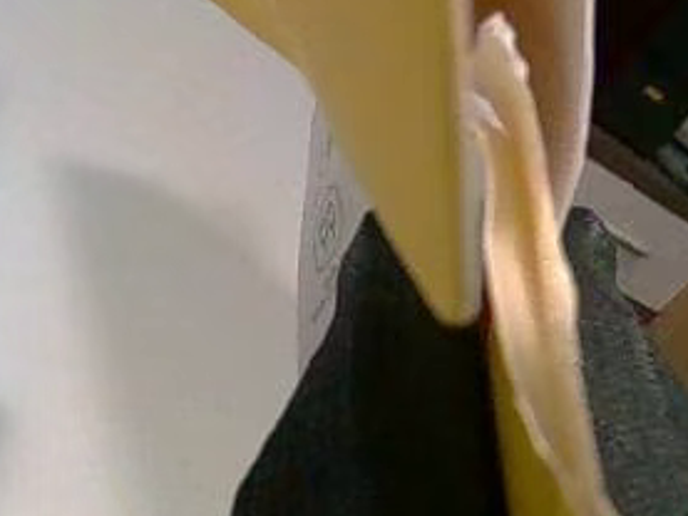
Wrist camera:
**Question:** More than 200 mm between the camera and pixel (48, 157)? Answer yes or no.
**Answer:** Yes.

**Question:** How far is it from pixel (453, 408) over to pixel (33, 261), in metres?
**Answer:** 0.248 m.

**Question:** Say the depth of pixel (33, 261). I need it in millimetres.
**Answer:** 296 mm.

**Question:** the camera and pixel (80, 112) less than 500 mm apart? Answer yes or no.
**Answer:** Yes.

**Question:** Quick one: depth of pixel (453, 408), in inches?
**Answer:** 2.7 in.

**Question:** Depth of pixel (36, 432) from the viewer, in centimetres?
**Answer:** 25.4 cm.

